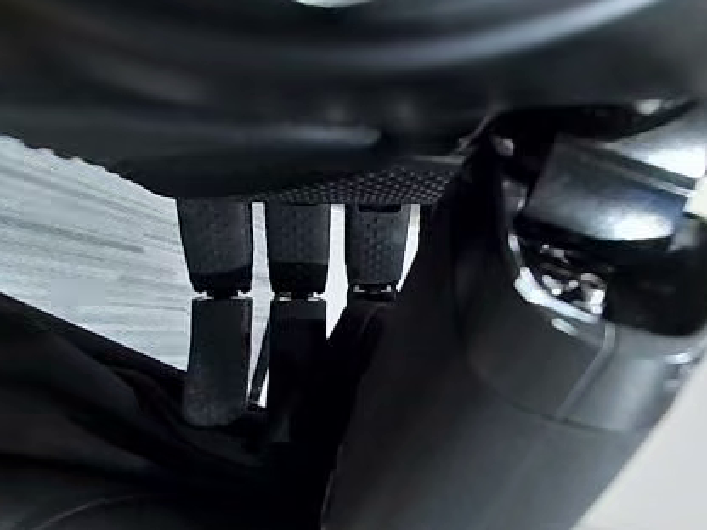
the point at (x=619, y=315) depth value (centimeters): 7
depth of the point at (x=675, y=269) (centimeters): 7
the point at (x=588, y=270) depth (centimeters): 7
camera depth of the point at (x=561, y=427) (centimeters): 7
Euclidean the point at (x=619, y=315)–the point at (x=502, y=357) (centimeters): 2
the point at (x=452, y=451) camera range (centimeters): 7
